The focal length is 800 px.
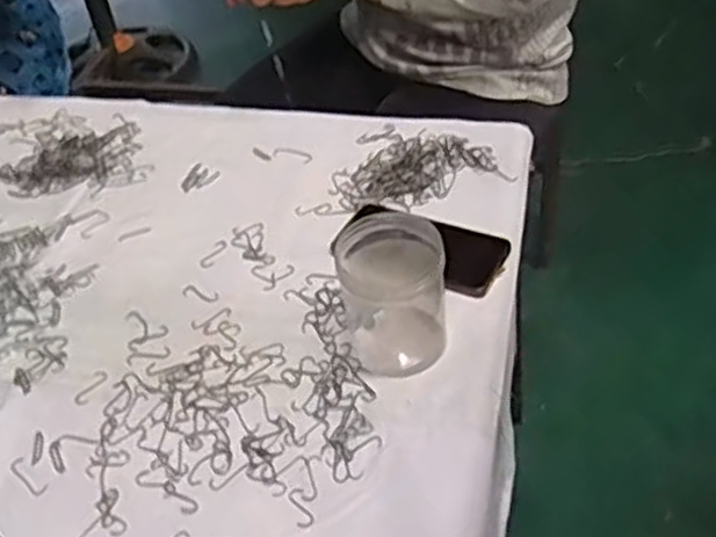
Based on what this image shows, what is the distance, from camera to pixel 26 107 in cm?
107.6

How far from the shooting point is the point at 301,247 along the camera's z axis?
32.46 inches

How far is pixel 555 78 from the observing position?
1101mm

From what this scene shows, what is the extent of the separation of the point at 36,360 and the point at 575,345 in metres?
1.165

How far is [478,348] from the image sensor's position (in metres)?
0.706

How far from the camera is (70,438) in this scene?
0.681 meters

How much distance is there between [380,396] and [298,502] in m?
0.112

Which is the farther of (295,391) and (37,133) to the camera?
(37,133)

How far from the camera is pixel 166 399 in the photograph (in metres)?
0.701

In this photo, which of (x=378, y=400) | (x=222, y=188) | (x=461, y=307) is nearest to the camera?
(x=378, y=400)

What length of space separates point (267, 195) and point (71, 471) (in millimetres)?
360

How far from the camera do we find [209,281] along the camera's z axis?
0.801 m

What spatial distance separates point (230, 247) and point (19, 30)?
785mm

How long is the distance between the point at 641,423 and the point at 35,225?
1.169m

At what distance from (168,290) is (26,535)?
0.260 m

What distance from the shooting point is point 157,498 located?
0.632 metres

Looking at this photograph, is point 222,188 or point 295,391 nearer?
point 295,391

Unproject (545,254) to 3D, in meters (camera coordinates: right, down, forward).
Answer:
(0.439, -0.032, 1.829)

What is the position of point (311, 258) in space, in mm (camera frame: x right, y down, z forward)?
(-45, -10, 809)

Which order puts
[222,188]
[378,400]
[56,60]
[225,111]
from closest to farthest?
1. [378,400]
2. [222,188]
3. [225,111]
4. [56,60]

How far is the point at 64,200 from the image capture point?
92.3cm

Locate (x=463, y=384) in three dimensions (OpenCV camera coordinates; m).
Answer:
(0.090, 0.098, 0.669)

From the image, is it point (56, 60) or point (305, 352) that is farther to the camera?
point (56, 60)
